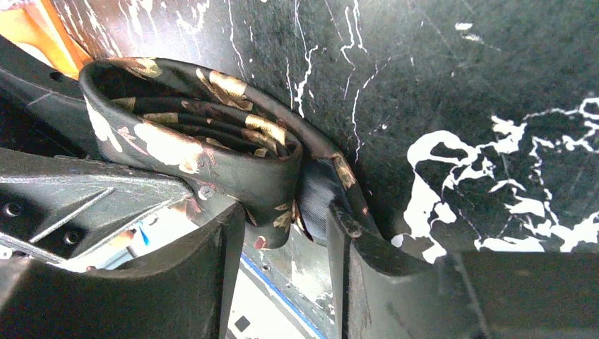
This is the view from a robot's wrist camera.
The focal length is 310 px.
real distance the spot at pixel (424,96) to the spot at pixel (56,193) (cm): 16.4
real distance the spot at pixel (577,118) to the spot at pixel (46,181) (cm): 18.2
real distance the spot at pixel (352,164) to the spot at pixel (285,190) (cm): 3.2
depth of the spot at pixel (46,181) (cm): 13.2
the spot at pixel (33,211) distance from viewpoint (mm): 149
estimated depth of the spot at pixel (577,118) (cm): 6.4
